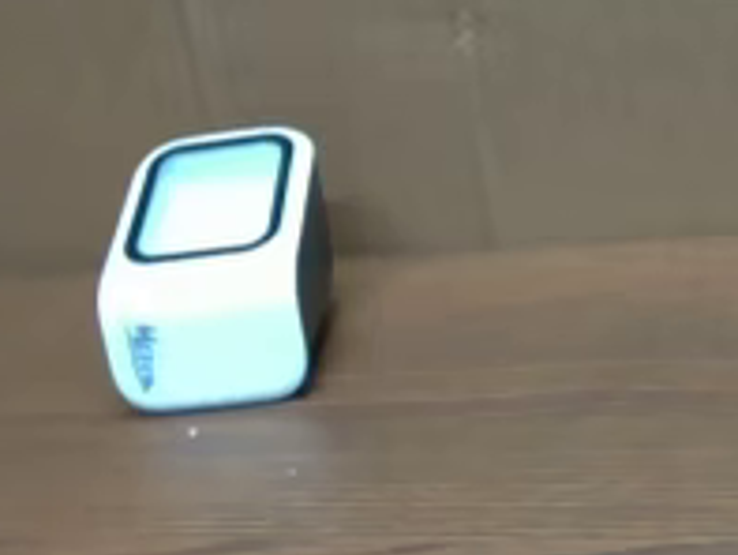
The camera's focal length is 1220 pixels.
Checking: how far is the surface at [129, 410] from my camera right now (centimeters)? about 57 cm
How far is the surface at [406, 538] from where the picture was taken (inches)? about 17 in
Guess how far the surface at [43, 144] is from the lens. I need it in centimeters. about 73 cm
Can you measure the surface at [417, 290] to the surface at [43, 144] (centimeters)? about 25 cm
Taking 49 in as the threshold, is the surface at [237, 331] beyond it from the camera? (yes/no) no
